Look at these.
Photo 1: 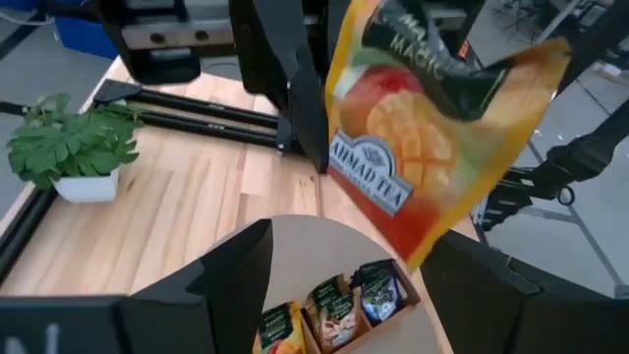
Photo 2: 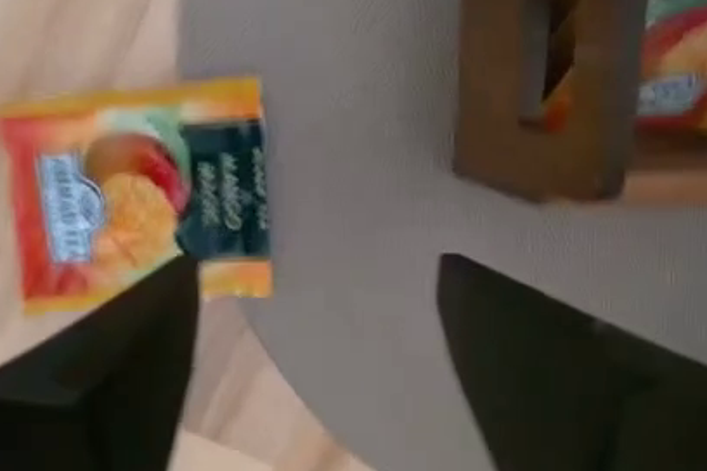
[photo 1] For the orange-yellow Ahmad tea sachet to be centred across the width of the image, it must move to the left.
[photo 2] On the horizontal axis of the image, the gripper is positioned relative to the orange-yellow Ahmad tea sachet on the right.
